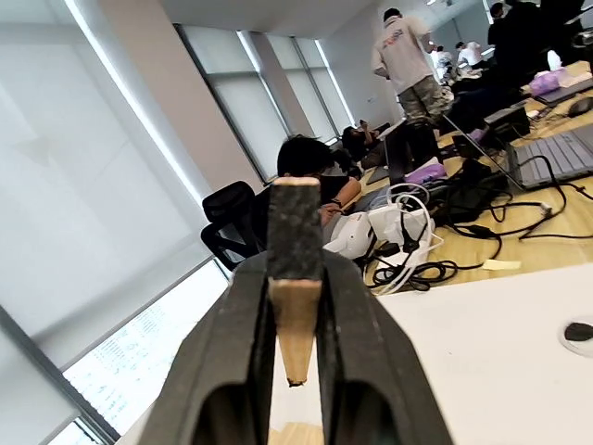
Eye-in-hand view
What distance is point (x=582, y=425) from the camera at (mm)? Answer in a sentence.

In camera coordinates, point (x=582, y=425) has a depth of 221 millimeters.

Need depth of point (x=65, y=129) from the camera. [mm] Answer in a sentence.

Point (x=65, y=129) has a depth from the camera of 1515 millimeters.

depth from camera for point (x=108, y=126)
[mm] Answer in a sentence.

From the viewpoint of this photo, point (x=108, y=126) is 1677 millimeters away.

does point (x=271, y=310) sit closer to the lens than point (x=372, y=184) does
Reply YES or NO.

YES.

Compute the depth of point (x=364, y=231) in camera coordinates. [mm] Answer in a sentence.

The distance from the camera to point (x=364, y=231) is 638 millimeters.

